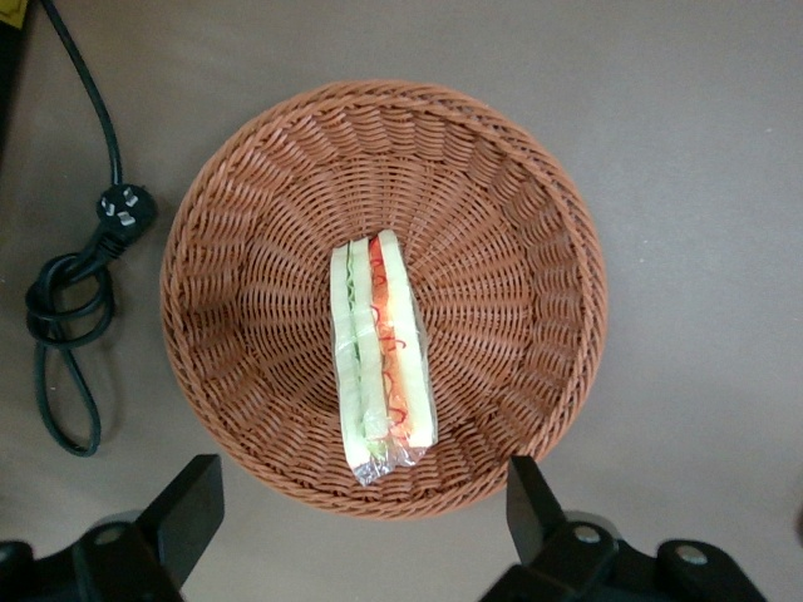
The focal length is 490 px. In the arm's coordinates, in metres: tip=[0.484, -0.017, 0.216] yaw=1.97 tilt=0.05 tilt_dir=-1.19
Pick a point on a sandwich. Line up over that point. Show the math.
Sandwich: pixel (380, 356)
Spot straight below the gripper: (391, 366)
Gap right in the picture ≈ -0.007 m
Gap up in the picture ≈ 0.004 m
Picture right, in the arm's axes = (cos(yaw), sin(yaw)) = (cos(1.97), sin(1.97)) = (-0.389, 0.921)
Picture up, in the arm's axes = (-sin(yaw), cos(yaw)) = (-0.921, -0.389)
Move = gap right * picture right + gap up * picture up = -0.007 * (-0.389, 0.921) + 0.004 * (-0.921, -0.389) = (-0.001, -0.008) m
New position = tip + move = (0.484, -0.017) + (-0.001, -0.008) = (0.483, -0.025) m
Length of the move = sqrt((-0.001)^2 + (-0.008)^2) = 0.008 m
Already lined up (within 0.02 m)? 0.008 < 0.02, so yes
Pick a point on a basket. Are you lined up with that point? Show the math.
Basket: pixel (527, 252)
Spot straight below the gripper: (391, 366)
Gap right in the picture ≈ 0.091 m
Gap up in the picture ≈ 0.059 m
Picture right, in the arm's axes = (cos(yaw), sin(yaw)) = (cos(1.97), sin(1.97)) = (-0.389, 0.921)
Picture up, in the arm's axes = (-sin(yaw), cos(yaw)) = (-0.921, -0.389)
Move = gap right * picture right + gap up * picture up = 0.091 * (-0.389, 0.921) + 0.059 * (-0.921, -0.389) = (-0.090, 0.061) m
New position = tip + move = (0.484, -0.017) + (-0.090, 0.061) = (0.394, 0.044) m
Length of the move = sqrt((-0.090)^2 + 0.061^2) = 0.109 m
Lined up (within 0.02 m)? 0.109 >= 0.02, so no
